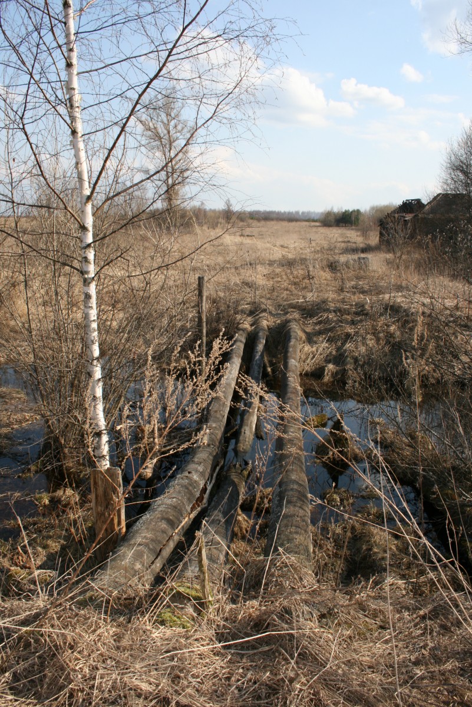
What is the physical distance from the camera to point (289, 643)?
2.45 metres

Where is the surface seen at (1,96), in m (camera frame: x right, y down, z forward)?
(-1.47, -1.61, 3.12)

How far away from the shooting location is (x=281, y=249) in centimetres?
2338

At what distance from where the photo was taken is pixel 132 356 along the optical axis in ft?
19.8

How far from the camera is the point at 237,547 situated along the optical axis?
447cm

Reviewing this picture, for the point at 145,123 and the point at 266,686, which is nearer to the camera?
the point at 266,686

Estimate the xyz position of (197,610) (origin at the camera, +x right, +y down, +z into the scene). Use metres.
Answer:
(-0.22, 1.46, 2.82)

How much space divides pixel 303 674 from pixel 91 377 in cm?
238

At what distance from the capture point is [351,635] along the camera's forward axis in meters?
2.65

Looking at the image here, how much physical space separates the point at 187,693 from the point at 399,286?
12181mm

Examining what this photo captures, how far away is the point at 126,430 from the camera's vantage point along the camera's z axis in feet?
12.3

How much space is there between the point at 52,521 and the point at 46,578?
1.37m

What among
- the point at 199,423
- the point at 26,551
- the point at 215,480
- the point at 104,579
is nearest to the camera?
the point at 104,579

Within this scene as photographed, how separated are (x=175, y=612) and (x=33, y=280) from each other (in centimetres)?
467

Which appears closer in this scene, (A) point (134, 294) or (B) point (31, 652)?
(B) point (31, 652)

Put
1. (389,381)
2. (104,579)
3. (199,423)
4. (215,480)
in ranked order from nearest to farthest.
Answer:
(104,579), (215,480), (199,423), (389,381)

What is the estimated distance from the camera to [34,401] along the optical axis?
6.88m

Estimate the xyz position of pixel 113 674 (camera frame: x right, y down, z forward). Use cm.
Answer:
(-54, 141, 218)

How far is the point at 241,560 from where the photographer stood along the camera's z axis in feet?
12.2

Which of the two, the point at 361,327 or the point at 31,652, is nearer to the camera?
the point at 31,652

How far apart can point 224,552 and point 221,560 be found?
70 millimetres

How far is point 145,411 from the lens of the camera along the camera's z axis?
11.2ft

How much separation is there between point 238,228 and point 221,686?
3382mm
